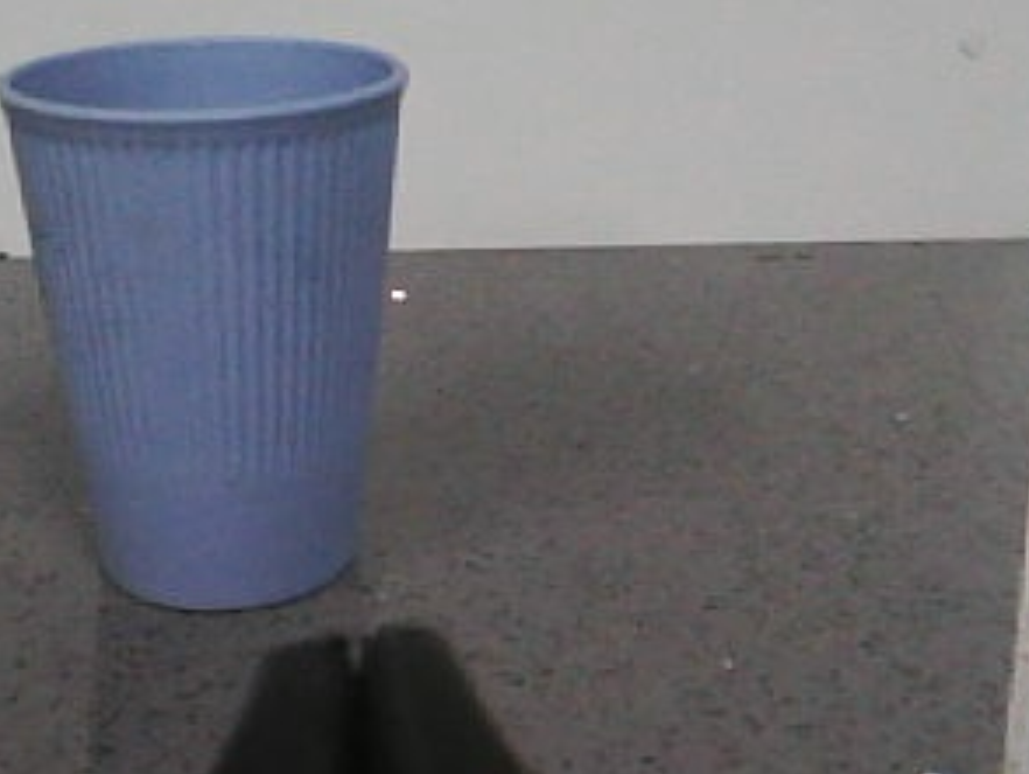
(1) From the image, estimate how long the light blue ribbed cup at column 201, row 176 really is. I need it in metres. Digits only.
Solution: 0.123
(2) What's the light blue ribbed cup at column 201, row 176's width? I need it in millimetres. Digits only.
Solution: 64
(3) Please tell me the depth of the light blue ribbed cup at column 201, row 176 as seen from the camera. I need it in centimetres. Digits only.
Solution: 30.6
